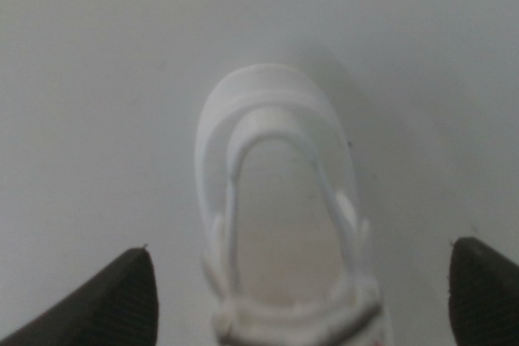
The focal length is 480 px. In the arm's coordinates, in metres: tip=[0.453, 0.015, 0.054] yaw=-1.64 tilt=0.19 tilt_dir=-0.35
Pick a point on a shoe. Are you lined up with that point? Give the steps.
Shoe: at (283, 207)
Where the gripper would land: (298, 220)
Gap right in the image ≈ -0.004 m
Gap up in the image ≈ 0.005 m
Image right, in the arm's axes = (cos(yaw), sin(yaw)) = (cos(-1.64), sin(-1.64)) = (-0.069, -0.998)
Image up, in the arm's axes = (-sin(yaw), cos(yaw)) = (0.998, -0.069)
Move = gap right × image right + gap up × image up = -0.004 × (-0.069, -0.998) + 0.005 × (0.998, -0.069) = (0.005, 0.004) m
New position = tip + move = (0.453, 0.015) + (0.005, 0.004) = (0.458, 0.019) m
Distance to move = √(0.005² + 0.004²) = 0.006 m
Lined up (within 0.02 m)? 0.006 < 0.02, so yes
